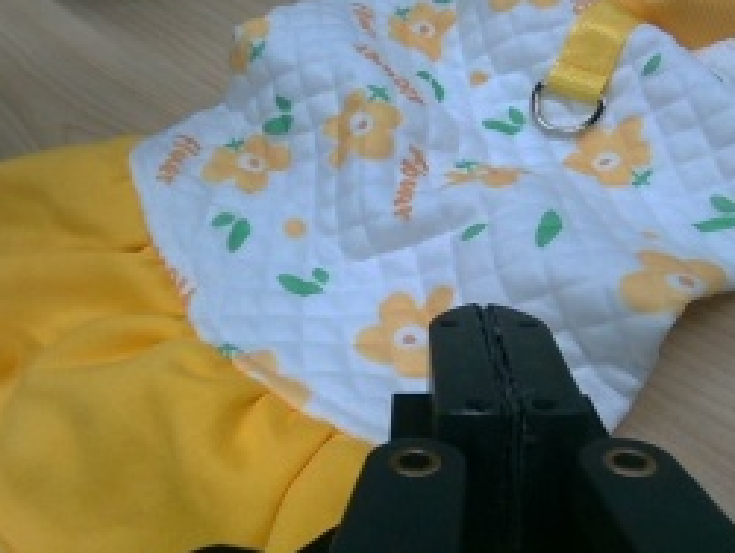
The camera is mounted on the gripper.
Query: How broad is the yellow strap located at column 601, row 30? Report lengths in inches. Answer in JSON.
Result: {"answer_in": 0.7}
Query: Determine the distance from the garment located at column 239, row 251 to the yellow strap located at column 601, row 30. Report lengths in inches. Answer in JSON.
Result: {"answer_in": 5.6}
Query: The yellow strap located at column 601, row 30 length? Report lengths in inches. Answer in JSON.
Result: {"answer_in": 1.4}
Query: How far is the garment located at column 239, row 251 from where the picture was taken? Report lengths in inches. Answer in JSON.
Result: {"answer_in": 7.9}
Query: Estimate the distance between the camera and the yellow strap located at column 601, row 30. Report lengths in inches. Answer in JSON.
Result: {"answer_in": 8.5}
